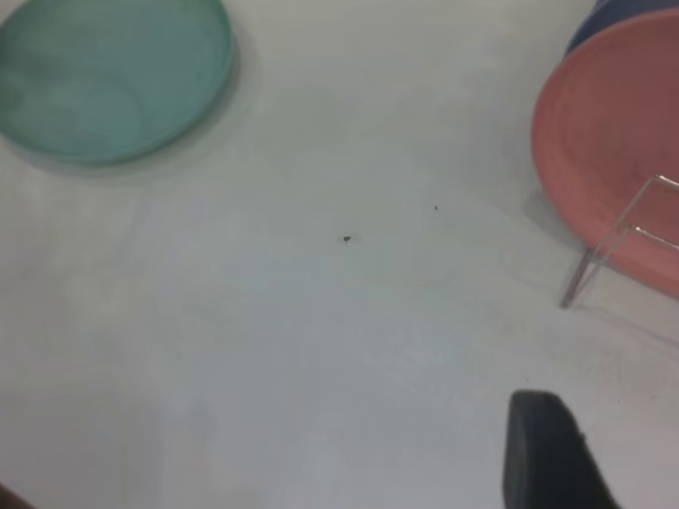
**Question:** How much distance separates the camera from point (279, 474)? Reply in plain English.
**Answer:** The camera is 17.0 in from point (279, 474).

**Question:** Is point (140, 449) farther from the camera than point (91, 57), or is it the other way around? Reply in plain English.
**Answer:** Point (91, 57) is the more distant one.

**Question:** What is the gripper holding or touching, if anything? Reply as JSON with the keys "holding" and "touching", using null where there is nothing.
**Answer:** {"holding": null, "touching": null}

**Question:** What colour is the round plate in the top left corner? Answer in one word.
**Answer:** Green

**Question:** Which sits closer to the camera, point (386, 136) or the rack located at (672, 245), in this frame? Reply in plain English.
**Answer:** That would be the rack located at (672, 245).

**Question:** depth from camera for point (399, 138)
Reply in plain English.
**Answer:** It's about 21.7 in away.

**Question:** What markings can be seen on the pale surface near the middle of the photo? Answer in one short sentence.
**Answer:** The pale surface has a couple of small dark specks on it.

